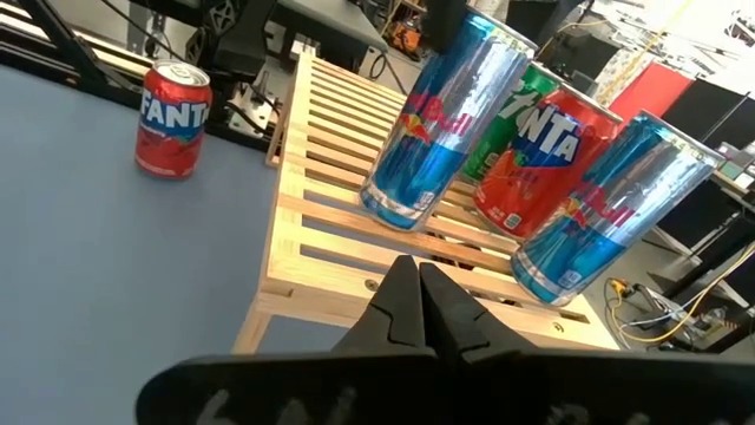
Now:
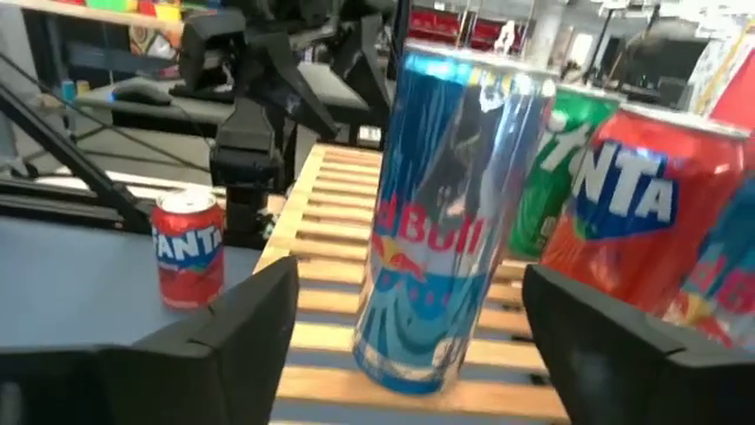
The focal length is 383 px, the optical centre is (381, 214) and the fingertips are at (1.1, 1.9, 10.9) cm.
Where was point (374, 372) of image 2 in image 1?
[376, 206]
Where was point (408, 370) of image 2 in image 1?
[399, 205]
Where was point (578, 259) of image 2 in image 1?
[511, 178]
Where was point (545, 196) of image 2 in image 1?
[494, 136]
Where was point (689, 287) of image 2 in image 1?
[572, 196]
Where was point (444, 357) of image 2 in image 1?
[422, 203]
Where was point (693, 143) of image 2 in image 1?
[595, 118]
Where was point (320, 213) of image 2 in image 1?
[319, 111]
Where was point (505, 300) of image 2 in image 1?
[454, 200]
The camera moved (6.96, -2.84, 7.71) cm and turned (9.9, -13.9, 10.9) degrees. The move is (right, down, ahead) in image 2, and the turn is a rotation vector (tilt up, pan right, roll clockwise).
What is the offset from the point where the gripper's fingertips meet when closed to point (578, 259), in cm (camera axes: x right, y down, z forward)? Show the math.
Match in image 1: (511, 178)
Lens distortion: small
Corrected for the turn = (511, 178) rotated by (-9.9, 13.9, -10.9) degrees = (620, 208)
Disparity in y = 208 − 259 = -51 px
Pixels from centre = 208 − 214 = -6 px
Depth = (focal length × move down − pixels from centre × move ahead) / disparity = (383 × (-2.84) − (-6) × 7.71) / (-51) = (-1087.72 − (-46.26)) / (-51) = -1041.46 / (-51) = 20.4 cm
Right of the camera = (x − centre x) × depth / focal length = (578 − 381) × 20.4 / 383 = 10.5 cm
Down from the camera = (y − centre y) × depth / focal length = (259 − 214) × 20.4 / 383 = 2.4 cm
From the fingertips = (right, down, depth) − fingertips = (10.5, 2.4, 20.4) − (1.1, 1.9, 10.9) = (9.4, 0.5, 9.5) cm
Between the fingers? no
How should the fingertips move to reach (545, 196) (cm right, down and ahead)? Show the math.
Match in image 1: (494, 136)
Lens distortion: small
Corrected for the turn = (494, 136) rotated by (-9.9, 13.9, -10.9) degrees = (587, 168)
Disparity in x = 587 − 545 = 42 px
Pixels from centre = 587 − 381 = 206 px
Depth = (focal length × move right − pixels from centre × move ahead) / disparity = (383 × 6.96 − 206 × 7.71) / 42 = (2665.68 − 1588.26) / 42 = 1077.42 / 42 = 25.7 cm
Right of the camera = (x − centre x) × depth / focal length = (545 − 381) × 25.7 / 383 = 11.0 cm
Down from the camera = (y − centre y) × depth / focal length = (196 − 214) × 25.7 / 383 = -1.2 cm
From the fingertips = (right, down, depth) − fingertips = (11.0, -1.2, 25.7) − (1.1, 1.9, 10.9) = (9.9, -3.1, 14.8) cm
Between the fingers? no
